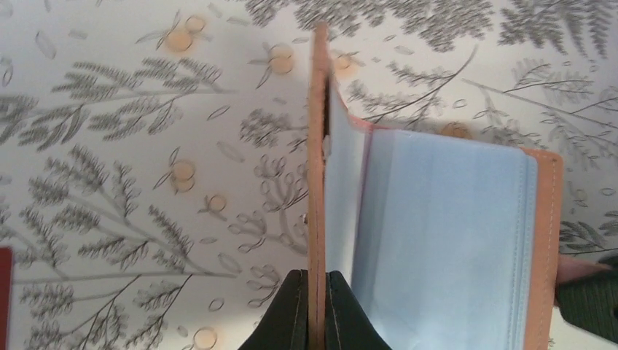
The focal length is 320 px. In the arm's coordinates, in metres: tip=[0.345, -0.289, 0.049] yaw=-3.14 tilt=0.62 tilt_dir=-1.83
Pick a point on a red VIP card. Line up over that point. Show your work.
Red VIP card: at (5, 251)
Spot straight below the gripper: (316, 288)
Error right in the picture ≈ -0.115 m
Error up in the picture ≈ 0.010 m
Picture right, in the arm's axes = (cos(yaw), sin(yaw)) = (cos(-3.14), sin(-3.14)) = (-1.000, -0.002)
Picture up, in the arm's axes = (-sin(yaw), cos(yaw)) = (0.002, -1.000)
Move = error right * picture right + error up * picture up = -0.115 * (-1.000, -0.002) + 0.010 * (0.002, -1.000) = (0.115, -0.010) m
Target = tip + move = (0.345, -0.289) + (0.115, -0.010) = (0.460, -0.299) m
Distance to move = sqrt(0.115^2 + (-0.010)^2) = 0.115 m
Lined up to begin with (within 0.02 m)? 0.115 >= 0.02, so no
